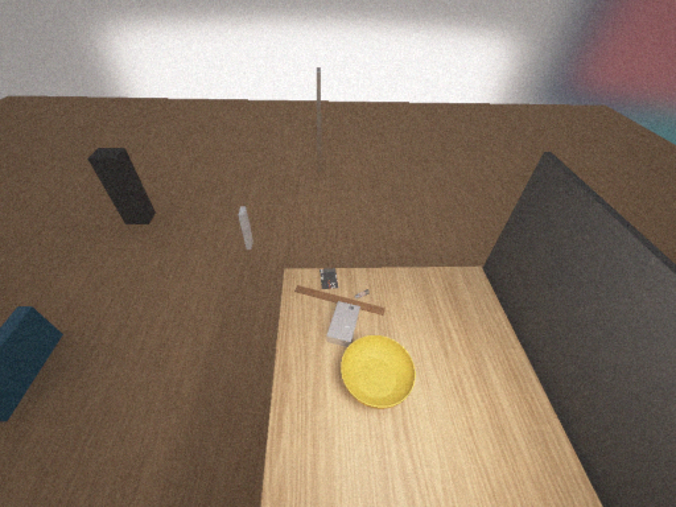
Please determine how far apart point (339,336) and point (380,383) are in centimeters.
15.7
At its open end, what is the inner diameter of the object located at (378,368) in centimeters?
17.5
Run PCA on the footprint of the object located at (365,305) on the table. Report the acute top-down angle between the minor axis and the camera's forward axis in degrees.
17
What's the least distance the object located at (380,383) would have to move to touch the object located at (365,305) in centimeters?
11.0
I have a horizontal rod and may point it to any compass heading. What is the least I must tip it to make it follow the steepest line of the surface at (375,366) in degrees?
1
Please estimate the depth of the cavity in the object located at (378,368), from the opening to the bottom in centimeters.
5.3
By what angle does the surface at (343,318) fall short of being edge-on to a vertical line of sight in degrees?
90
